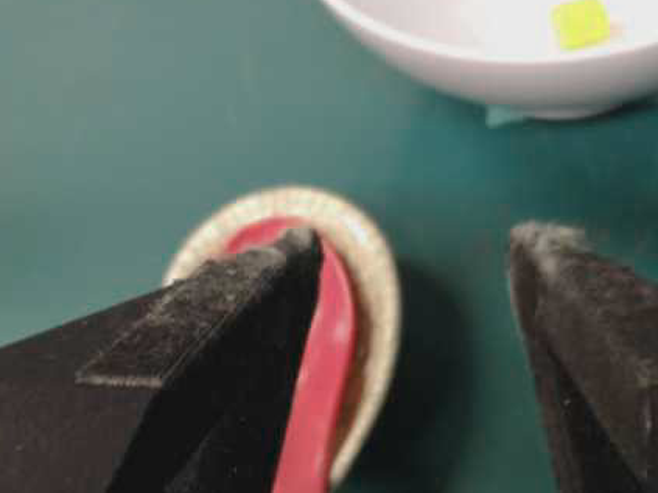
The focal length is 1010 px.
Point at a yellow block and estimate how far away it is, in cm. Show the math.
Position in the image: (582, 25)
Edges: (556, 31), (607, 16)
Apparent size = sqrt((607 - 556)^2 + (31 - 16)^2) = 53 px
Actual size: about 1.6 cm
Depth = focal length * actual size / apparent size = 1010 * 1.6 / 53 = 30.5 cm
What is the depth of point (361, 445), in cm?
23.4
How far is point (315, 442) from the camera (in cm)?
23.2
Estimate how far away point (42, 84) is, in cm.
36.1
